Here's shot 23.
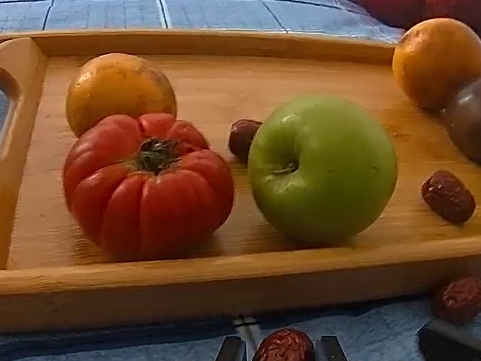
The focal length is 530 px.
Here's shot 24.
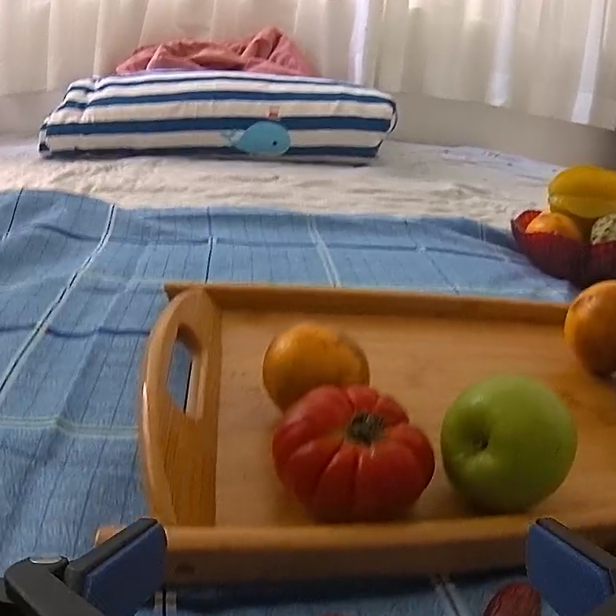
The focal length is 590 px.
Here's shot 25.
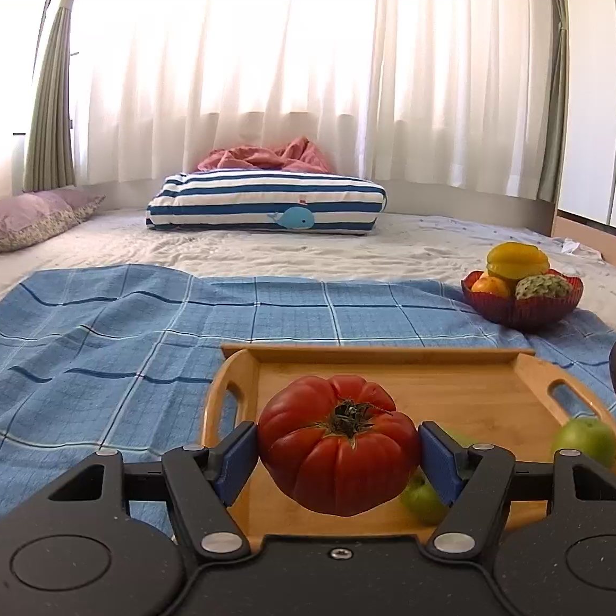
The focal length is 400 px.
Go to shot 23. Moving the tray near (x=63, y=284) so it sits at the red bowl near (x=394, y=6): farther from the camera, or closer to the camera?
Farther
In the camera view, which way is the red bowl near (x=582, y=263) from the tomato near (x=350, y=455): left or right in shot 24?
Right
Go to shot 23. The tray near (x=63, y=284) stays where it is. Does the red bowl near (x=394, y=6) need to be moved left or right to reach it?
Left
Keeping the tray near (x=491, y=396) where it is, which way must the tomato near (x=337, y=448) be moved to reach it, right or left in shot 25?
Right
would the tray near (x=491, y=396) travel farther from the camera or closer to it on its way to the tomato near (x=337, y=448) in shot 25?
Closer
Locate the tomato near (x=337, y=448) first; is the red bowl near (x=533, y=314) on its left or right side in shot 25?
Right
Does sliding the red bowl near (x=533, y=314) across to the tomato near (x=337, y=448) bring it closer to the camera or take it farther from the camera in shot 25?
Closer
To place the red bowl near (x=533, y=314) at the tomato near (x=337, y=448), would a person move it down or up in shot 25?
Down
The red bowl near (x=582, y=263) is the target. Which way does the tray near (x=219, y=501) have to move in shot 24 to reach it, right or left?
Right
